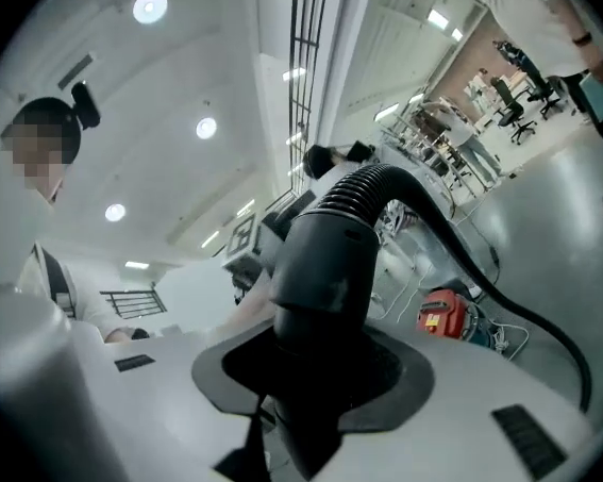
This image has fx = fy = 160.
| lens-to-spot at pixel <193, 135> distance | 3.66 m |
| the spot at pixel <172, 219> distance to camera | 5.37 m |
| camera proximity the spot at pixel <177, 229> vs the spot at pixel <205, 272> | the spot at pixel <205, 272> |
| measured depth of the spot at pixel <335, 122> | 2.33 m |
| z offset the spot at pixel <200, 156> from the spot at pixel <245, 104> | 0.69 m |
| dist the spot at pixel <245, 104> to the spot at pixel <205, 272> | 4.88 m |
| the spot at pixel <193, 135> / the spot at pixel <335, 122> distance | 4.09 m |
